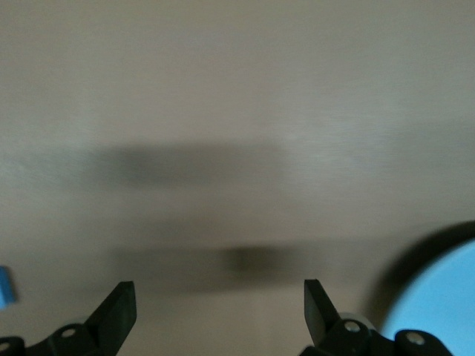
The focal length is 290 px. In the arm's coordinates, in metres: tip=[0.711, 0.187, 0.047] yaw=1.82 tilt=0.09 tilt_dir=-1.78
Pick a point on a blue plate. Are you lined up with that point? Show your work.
Blue plate: pixel (438, 296)
Going straight down, the gripper lands at: (228, 254)
Offset right in the image ≈ 0.146 m
Offset up in the image ≈ -0.027 m
Image right, in the arm's axes = (cos(yaw), sin(yaw)) = (cos(1.82), sin(1.82)) = (-0.247, 0.969)
Image up, in the arm's axes = (-sin(yaw), cos(yaw)) = (-0.969, -0.247)
Move = offset right * image right + offset up * image up = 0.146 * (-0.247, 0.969) + (-0.027) * (-0.969, -0.247) = (-0.010, 0.148) m
Target = tip + move = (0.711, 0.187) + (-0.010, 0.148) = (0.701, 0.335) m
Length of the move = sqrt((-0.010)^2 + 0.148^2) = 0.148 m
Lined up (within 0.02 m)? 0.148 >= 0.02, so no
